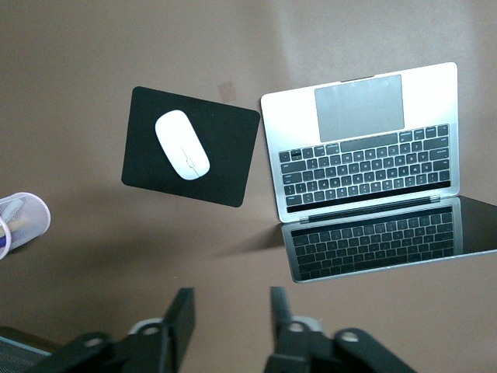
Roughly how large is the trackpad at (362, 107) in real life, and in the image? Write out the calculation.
Real span ≈ 13.1 cm
Opposite edges: (318, 115), (401, 101)
Span in pixels = √((401 - 318)² + (115 - 101)²) = 84 px
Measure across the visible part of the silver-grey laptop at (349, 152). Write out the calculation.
Real span ≈ 29.9 cm
Opposite edges: (271, 166), (457, 133)
Span in pixels = √((457 - 271)² + (166 - 133)²) = 189 px
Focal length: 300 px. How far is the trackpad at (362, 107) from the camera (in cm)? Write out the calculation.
Depth = focal length · real span / span in pixels = 300 · 13.1 / 84 = 46.8 cm
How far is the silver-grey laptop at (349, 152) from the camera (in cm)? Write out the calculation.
Depth = focal length · real span / span in pixels = 300 · 29.9 / 189 = 47.5 cm
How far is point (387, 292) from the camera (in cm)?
54.1
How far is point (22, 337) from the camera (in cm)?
56.8
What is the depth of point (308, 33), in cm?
45.1
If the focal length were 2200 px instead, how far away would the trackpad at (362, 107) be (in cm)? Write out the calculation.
Depth = focal length · real span / span in pixels = 2200 · 13.1 / 84 = 343.1 cm
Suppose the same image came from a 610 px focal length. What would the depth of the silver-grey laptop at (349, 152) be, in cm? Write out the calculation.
Depth = focal length · real span / span in pixels = 610 · 29.9 / 189 = 96.5 cm
